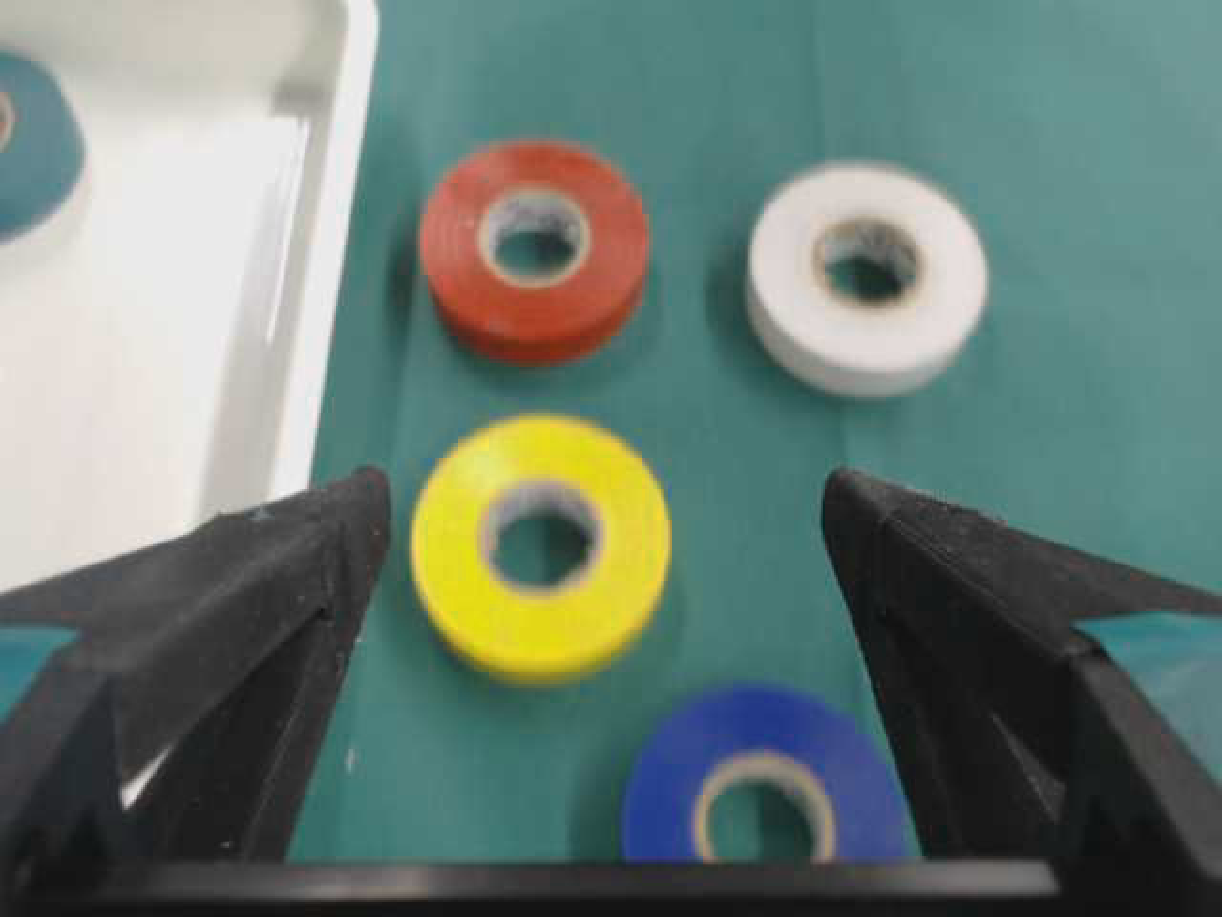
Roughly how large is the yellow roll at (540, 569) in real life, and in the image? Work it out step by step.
Actual size ≈ 7.9 cm
Opposite edges: (540, 415), (540, 682)
Size in pixels = 682 − 415 = 267 px
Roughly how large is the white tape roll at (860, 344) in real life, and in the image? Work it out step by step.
Actual size ≈ 7.6 cm
Opposite edges: (747, 280), (986, 280)
Size in pixels = 986 − 747 = 239 px
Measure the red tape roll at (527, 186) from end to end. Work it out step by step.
Actual size ≈ 7.2 cm
Opposite edges: (421, 253), (648, 253)
Size in pixels = 648 − 421 = 227 px
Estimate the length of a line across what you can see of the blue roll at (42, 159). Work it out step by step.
Actual size ≈ 5.2 cm
Opposite edges: (42, 67), (42, 220)
Size in pixels = 220 − 67 = 153 px
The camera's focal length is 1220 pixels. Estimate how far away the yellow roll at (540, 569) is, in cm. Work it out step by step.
Distance = focal length × actual size / size in pixels = 1220 × 7.9 / 267 = 36.1 cm
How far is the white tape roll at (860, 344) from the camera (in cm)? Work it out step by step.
Distance = focal length × actual size / size in pixels = 1220 × 7.6 / 239 = 38.8 cm
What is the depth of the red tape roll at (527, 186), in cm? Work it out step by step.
Distance = focal length × actual size / size in pixels = 1220 × 7.2 / 227 = 38.7 cm
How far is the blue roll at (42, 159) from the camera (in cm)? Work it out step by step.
Distance = focal length × actual size / size in pixels = 1220 × 5.2 / 153 = 41.5 cm
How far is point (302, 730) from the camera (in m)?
0.14
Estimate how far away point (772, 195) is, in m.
0.42
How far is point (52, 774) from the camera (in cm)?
8.8
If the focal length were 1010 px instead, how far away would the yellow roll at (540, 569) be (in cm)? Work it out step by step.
Distance = focal length × actual size / size in pixels = 1010 × 7.9 / 267 = 29.9 cm
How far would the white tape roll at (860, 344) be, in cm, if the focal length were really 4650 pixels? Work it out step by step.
Distance = focal length × actual size / size in pixels = 4650 × 7.6 / 239 = 147.9 cm
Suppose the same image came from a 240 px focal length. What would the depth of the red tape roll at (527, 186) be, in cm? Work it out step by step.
Distance = focal length × actual size / size in pixels = 240 × 7.2 / 227 = 7.6 cm
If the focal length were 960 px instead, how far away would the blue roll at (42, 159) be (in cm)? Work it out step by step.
Distance = focal length × actual size / size in pixels = 960 × 5.2 / 153 = 32.6 cm
